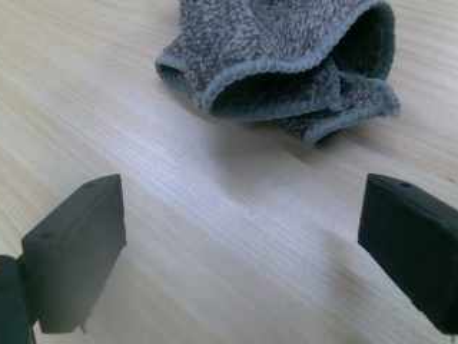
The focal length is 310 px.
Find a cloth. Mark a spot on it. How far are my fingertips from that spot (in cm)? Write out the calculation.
Where the fingertips would meet: at (238, 195), depth ≈ 11.2 cm
Cloth: at (284, 65), depth ≈ 10.2 cm
Forward = object depth − fingertip depth = 10.2 − 11.2 = -1.0 cm
Right of the fingertips ≈ 1.4 cm
Down from the fingertips ≈ -4.4 cm
Distance = √(forward² + right² + down²) = √((-1.0)² + 1.4² + (-4.4)²) = 4.7 cm
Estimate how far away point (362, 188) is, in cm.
13.1
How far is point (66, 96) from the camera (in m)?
0.179
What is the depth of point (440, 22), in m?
0.168
